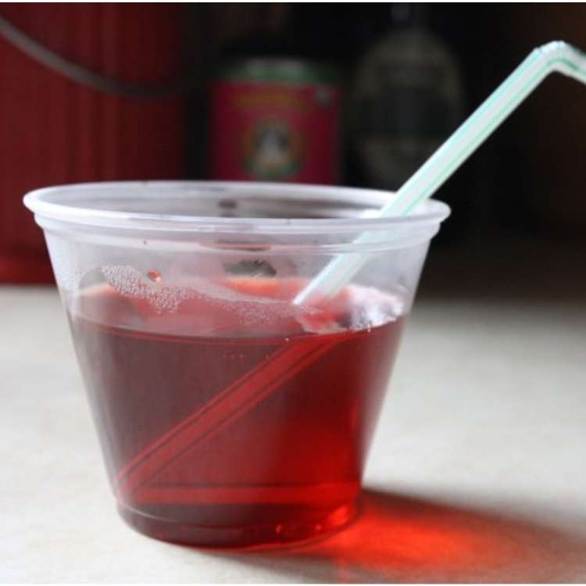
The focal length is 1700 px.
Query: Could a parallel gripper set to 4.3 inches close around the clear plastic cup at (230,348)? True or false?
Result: true
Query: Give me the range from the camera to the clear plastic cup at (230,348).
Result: 13.6 inches
